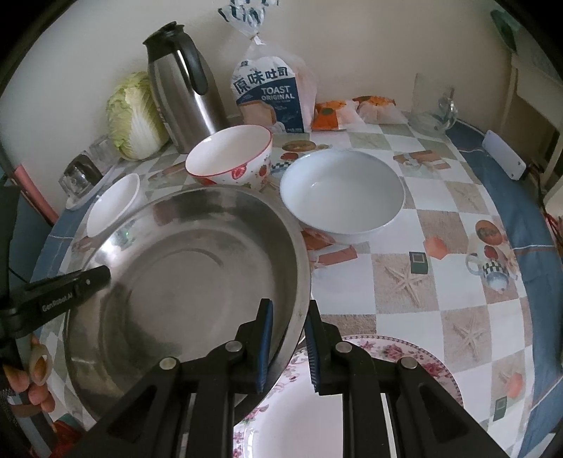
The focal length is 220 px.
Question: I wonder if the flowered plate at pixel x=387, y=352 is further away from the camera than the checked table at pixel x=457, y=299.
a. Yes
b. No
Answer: b. No

